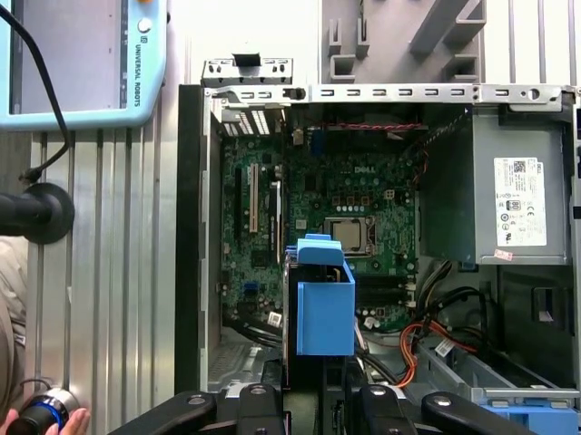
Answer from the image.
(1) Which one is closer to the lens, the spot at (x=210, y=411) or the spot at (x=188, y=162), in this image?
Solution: spot at (x=210, y=411)
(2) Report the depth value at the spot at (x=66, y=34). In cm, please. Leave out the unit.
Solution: 46.7
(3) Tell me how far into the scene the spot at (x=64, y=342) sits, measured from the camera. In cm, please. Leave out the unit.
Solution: 47.8
